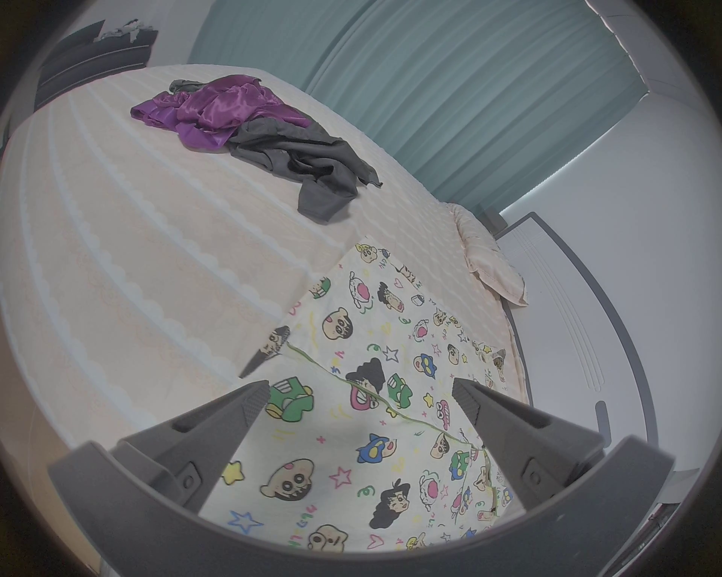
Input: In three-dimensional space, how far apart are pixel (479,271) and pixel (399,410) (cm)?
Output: about 71.1 centimetres
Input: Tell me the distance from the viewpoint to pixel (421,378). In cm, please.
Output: about 27.5 centimetres
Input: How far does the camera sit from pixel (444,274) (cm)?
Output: about 52.8 centimetres
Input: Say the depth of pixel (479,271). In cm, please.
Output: about 72.8 centimetres
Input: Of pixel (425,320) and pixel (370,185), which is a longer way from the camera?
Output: pixel (370,185)
